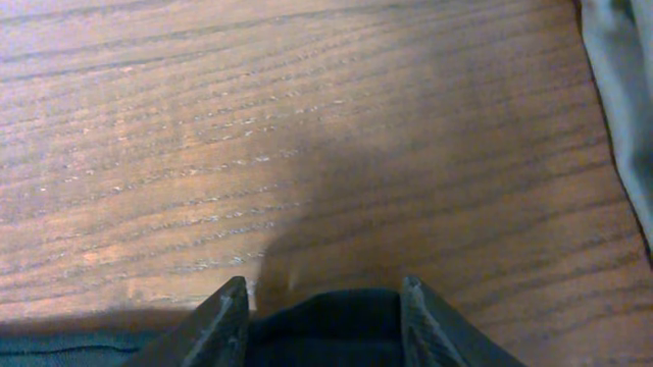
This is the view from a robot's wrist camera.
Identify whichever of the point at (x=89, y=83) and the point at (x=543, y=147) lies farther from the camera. Farther: the point at (x=89, y=83)
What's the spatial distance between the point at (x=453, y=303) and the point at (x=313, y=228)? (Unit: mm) It comes to 47 millimeters.
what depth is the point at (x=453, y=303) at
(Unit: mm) 96 millimeters from the camera.
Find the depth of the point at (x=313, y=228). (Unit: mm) Depth: 107 millimeters.
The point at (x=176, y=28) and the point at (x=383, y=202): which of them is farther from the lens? That's the point at (x=176, y=28).
